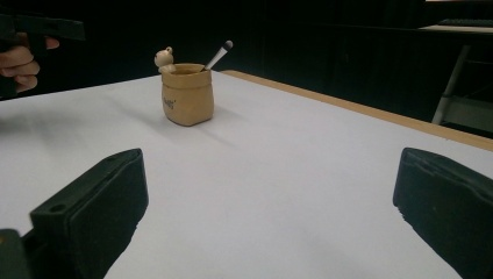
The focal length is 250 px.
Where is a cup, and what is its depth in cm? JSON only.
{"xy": [187, 84], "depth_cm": 35.2}
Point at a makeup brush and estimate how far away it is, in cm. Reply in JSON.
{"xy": [221, 51], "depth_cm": 35.0}
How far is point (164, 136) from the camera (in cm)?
35.0
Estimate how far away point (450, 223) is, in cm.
6.6
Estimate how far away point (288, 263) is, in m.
0.179
